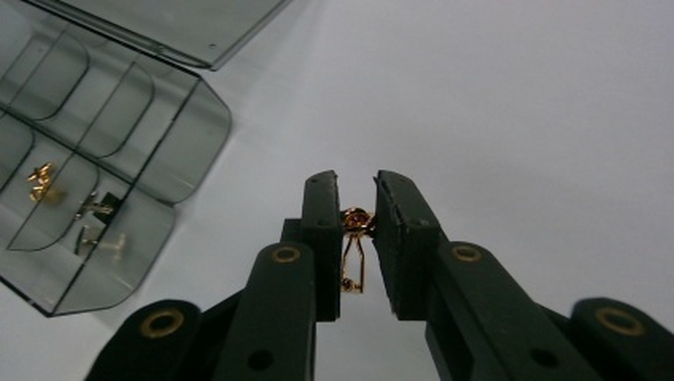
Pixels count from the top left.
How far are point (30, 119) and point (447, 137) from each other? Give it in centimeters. 25.1 centimeters
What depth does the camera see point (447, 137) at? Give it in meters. 0.179 meters
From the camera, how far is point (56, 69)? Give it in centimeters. 23.3 centimeters
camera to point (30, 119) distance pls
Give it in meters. 0.214 meters
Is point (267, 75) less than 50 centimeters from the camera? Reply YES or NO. YES
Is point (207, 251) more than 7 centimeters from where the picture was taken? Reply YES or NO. YES
